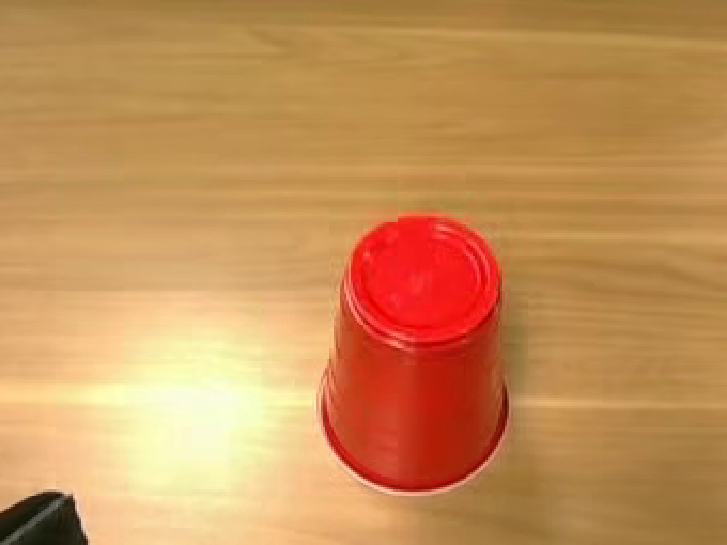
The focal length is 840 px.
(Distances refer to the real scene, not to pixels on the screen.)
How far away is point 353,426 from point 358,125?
8.80 inches

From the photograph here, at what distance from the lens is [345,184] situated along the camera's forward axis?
0.502 metres

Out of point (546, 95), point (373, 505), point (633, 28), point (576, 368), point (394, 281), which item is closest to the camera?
point (394, 281)

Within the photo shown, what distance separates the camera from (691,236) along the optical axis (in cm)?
47.8

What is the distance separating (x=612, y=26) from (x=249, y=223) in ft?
0.996

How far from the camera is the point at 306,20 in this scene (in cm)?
58.7

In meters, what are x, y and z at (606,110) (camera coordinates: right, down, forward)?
(0.161, -0.108, 0.539)

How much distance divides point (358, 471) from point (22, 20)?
39.2cm

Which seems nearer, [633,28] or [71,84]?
[71,84]

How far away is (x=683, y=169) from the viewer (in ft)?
1.668

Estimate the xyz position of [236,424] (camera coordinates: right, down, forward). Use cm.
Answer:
(-6.0, 7.3, 41.7)

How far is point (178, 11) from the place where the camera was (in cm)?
59.1

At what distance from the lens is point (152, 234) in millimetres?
482

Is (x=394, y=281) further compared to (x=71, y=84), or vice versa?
(x=71, y=84)

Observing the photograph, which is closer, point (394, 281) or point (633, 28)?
point (394, 281)

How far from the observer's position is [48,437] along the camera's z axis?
0.415 m

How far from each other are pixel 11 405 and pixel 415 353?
0.217 m

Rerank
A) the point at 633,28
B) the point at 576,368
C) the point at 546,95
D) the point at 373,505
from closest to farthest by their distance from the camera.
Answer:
the point at 373,505
the point at 576,368
the point at 546,95
the point at 633,28

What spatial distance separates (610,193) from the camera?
0.497 m

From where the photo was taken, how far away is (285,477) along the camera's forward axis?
1.315 feet

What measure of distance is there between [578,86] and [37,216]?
343 millimetres

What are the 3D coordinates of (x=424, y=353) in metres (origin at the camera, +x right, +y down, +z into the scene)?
(0.024, 0.031, 0.319)

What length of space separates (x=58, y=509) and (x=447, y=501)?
32.9 cm
